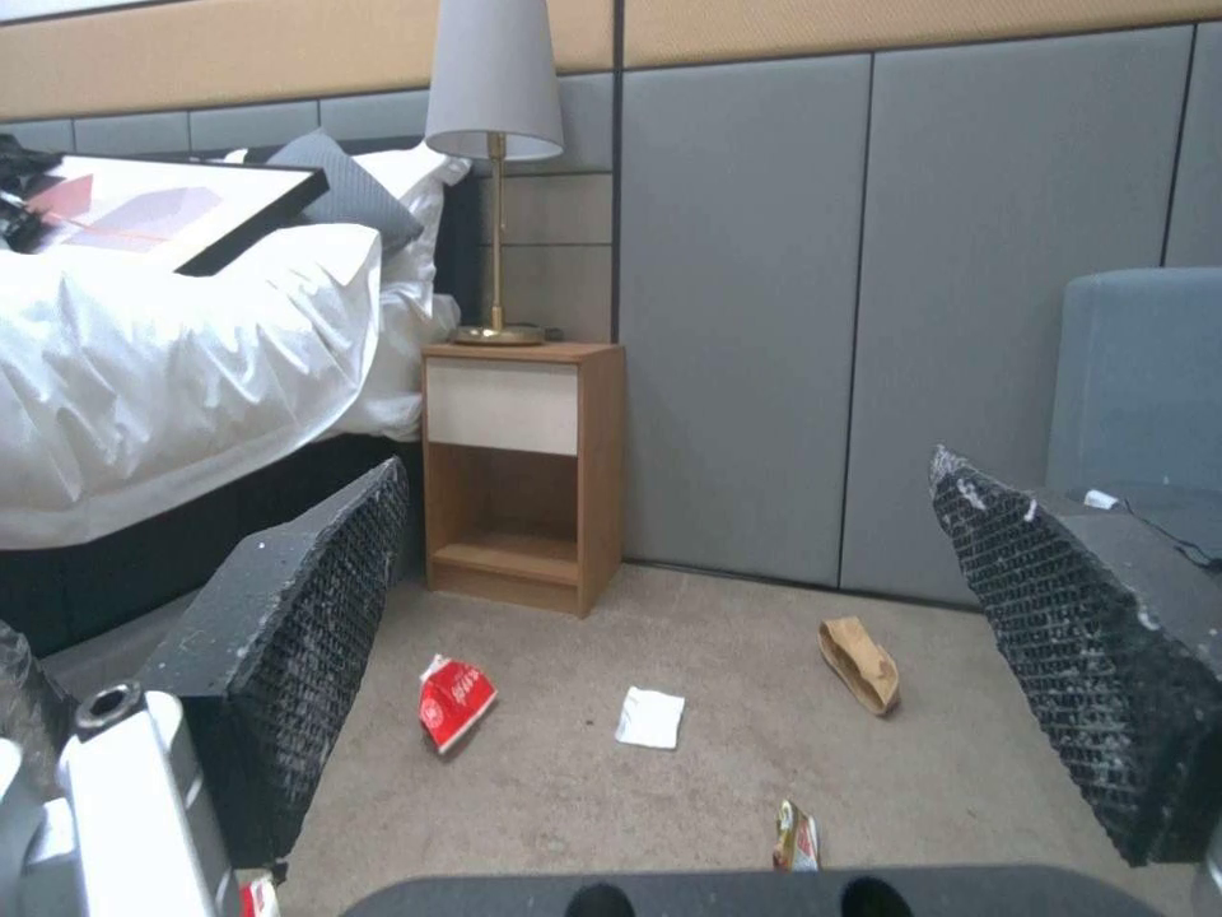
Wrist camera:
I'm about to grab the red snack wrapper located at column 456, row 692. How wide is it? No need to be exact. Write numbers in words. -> four inches
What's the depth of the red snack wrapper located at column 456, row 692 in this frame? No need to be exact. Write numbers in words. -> thirty-six inches
